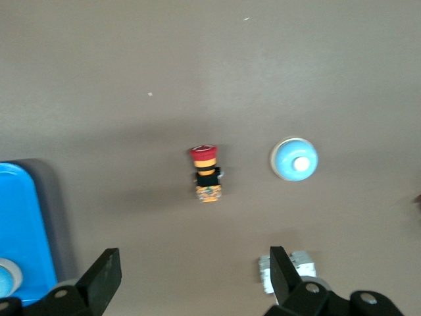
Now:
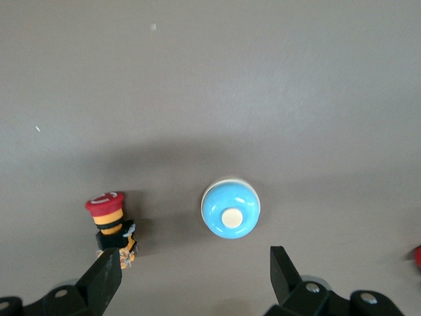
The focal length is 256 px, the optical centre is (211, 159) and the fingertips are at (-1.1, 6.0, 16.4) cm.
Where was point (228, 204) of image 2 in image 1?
[298, 155]
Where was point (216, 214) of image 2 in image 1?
[289, 161]
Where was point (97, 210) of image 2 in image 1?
[198, 157]
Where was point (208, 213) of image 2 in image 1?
[280, 162]
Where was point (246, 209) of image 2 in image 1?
[310, 159]
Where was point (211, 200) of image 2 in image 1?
[284, 152]
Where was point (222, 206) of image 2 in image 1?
[293, 156]
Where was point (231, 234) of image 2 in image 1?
[298, 176]
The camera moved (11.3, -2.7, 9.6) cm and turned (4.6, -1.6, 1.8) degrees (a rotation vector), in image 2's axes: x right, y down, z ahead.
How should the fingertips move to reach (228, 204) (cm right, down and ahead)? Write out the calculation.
Match in image 1: (298, 155)
Lens distortion: small
Corrected for the turn = (298, 155) rotated by (-4.6, 1.6, -1.8) degrees = (306, 173)
Disparity in x = 306 − 228 = 78 px
Pixels from centre = 306 − 211 = 95 px
Depth = (focal length × move right − pixels from centre × move ahead) ÷ disparity = (256 × 11.3 − 95 × 9.6) ÷ 78 = (2892.8 − 912) ÷ 78 = 1980.8 ÷ 78 = 25.4 cm
Right of the camera ≈ 1.6 cm
Down from the camera ≈ 4.6 cm
From the fingertips = (right, down, depth) − fingertips = (1.6, 4.6, 25.4) − (-1.1, 6.0, 16.4) = (2.7, -1.4, 9.0) cm
Between the fingers? no
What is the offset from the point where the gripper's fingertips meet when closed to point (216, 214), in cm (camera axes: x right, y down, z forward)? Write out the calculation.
Match in image 1: (289, 161)
Lens distortion: small
Corrected for the turn = (289, 161) rotated by (-4.6, 1.6, -1.8) degrees = (298, 179)
Disparity in x = 298 − 216 = 82 px
Pixels from centre = 298 − 211 = 87 px
Depth = (focal length × move right − pixels from centre × move ahead) ÷ disparity = (256 × 11.3 − 87 × 9.6) ÷ 82 = (2892.8 − 835.2) ÷ 82 = 2057.6 ÷ 82 = 25.1 cm
Right of the camera = (x − centre x) × depth ÷ focal length = (216 − 211) × 25.1 ÷ 256 = 0.5 cm
Down from the camera = (y − centre y) × depth ÷ focal length = (214 − 159) × 25.1 ÷ 256 = 5.4 cm
From the fingertips = (right, down, depth) − fingertips = (0.5, 5.4, 25.1) − (-1.1, 6.0, 16.4) = (1.6, -0.6, 8.7) cm
Between the fingers? no
